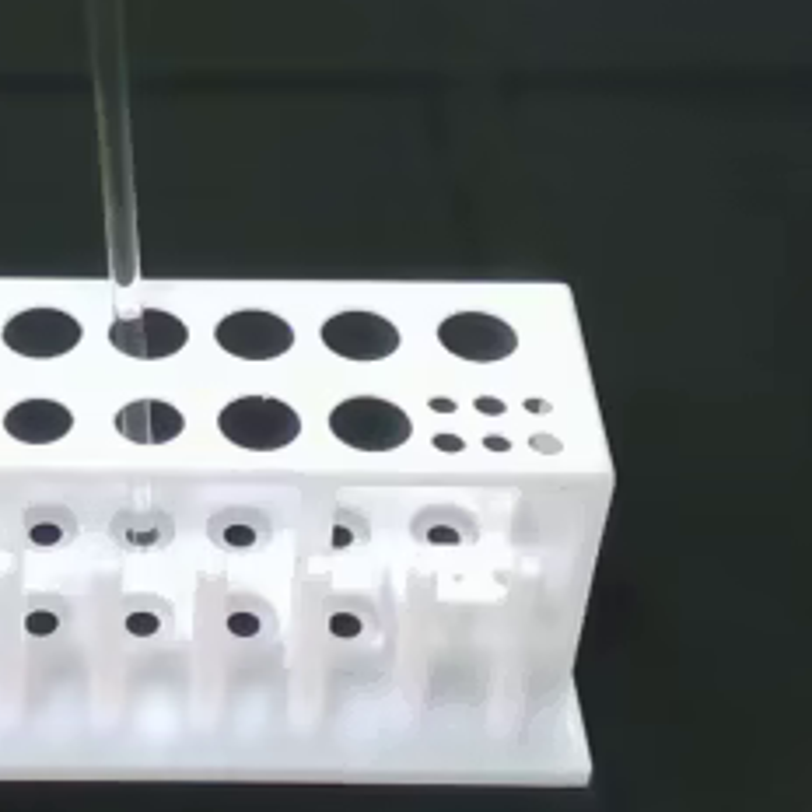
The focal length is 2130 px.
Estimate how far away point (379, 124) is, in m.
0.78
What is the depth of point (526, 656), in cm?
56.7
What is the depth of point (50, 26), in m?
0.83
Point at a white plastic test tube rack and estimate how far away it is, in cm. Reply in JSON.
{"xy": [285, 547], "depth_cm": 55.0}
